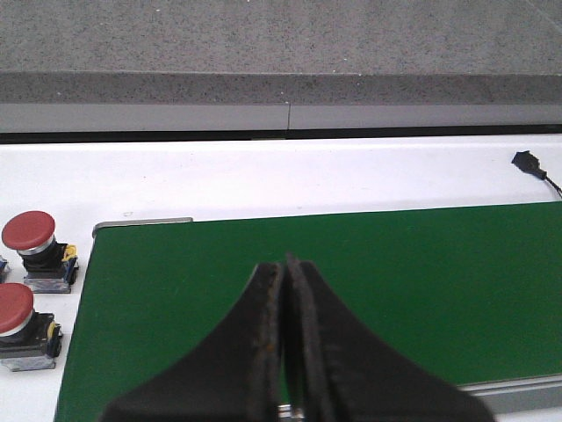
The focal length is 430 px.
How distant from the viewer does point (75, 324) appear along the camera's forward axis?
29.4 centimetres

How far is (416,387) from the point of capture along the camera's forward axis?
6.1cm

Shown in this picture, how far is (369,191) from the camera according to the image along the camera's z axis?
0.490 m

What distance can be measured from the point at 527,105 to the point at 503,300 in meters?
0.329

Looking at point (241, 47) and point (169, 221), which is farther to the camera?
point (241, 47)

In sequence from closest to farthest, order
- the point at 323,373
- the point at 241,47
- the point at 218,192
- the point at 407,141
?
the point at 323,373, the point at 218,192, the point at 241,47, the point at 407,141

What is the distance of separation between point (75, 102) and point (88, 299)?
26.5 cm

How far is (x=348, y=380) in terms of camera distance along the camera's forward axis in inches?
2.46

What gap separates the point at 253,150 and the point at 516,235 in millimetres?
296

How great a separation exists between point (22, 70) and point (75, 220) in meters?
0.165

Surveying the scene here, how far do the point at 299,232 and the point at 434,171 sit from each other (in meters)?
0.240

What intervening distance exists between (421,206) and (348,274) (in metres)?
0.186

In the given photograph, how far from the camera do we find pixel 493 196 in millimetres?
494

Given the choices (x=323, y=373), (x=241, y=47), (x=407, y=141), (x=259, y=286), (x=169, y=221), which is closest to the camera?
(x=323, y=373)

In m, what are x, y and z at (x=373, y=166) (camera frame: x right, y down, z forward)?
(0.111, -0.030, 0.519)

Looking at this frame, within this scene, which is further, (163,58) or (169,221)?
(163,58)

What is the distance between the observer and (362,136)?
55.9 centimetres

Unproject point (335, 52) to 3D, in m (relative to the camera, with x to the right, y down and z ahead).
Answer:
(0.063, -0.165, 0.514)

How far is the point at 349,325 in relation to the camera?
0.267 ft

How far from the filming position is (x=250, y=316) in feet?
0.278

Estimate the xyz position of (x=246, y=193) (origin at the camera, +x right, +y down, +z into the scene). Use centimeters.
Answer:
(-3.9, 0.3, 47.6)

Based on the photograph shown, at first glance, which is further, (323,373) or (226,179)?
(226,179)

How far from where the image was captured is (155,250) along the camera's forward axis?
0.337 meters
